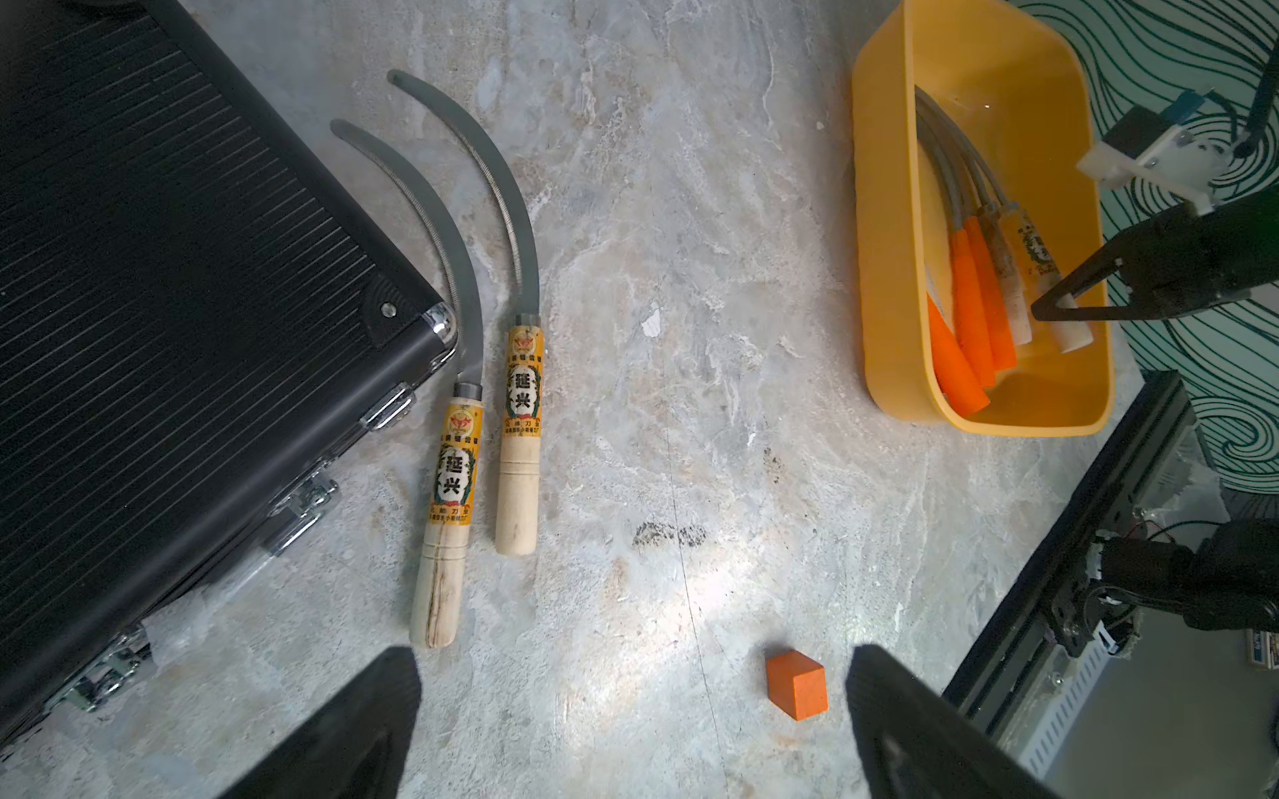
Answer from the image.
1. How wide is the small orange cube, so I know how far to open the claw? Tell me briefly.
Around 4.1 centimeters across.
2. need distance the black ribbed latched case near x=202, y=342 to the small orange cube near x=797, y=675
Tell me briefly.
Around 38.0 centimeters, point to point.
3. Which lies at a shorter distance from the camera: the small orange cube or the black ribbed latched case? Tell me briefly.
Should be the black ribbed latched case.
